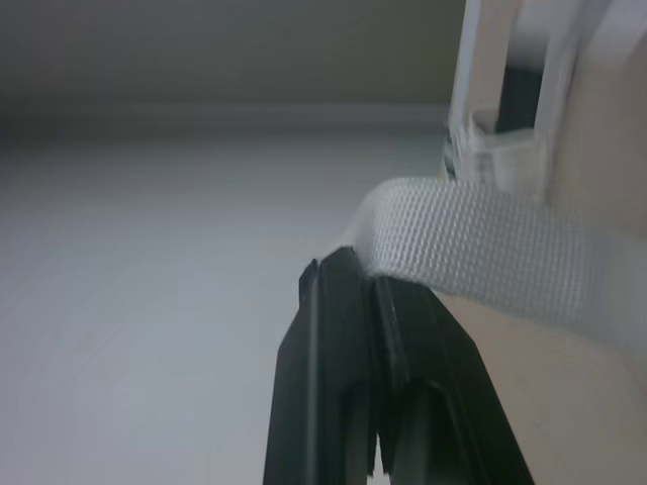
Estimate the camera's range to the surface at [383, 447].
Depth: 0.066m.
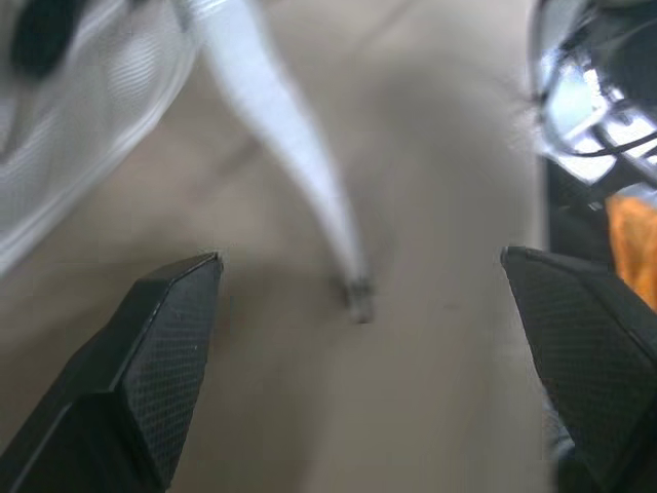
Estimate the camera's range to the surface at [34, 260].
Depth: 0.094m.
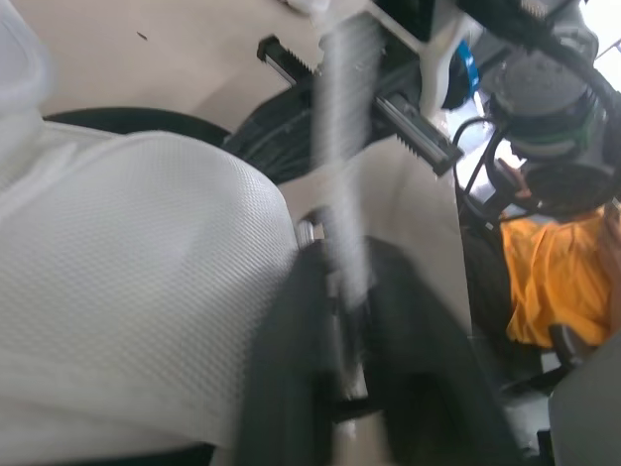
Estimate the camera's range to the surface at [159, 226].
Depth: 0.085m.
